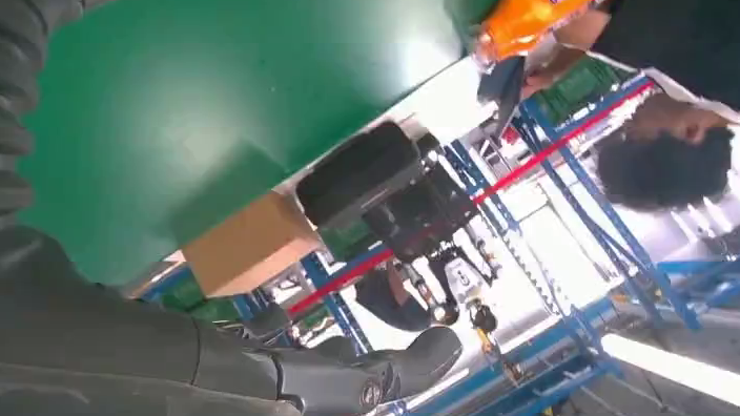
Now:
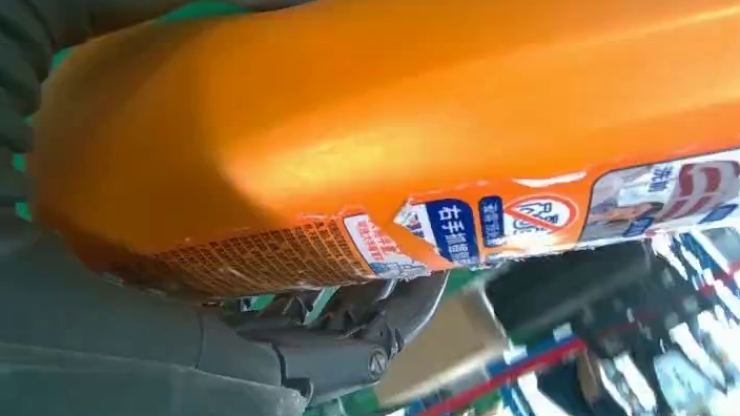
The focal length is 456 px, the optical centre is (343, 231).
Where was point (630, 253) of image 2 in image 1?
[411, 155]
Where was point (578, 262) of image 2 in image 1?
[372, 162]
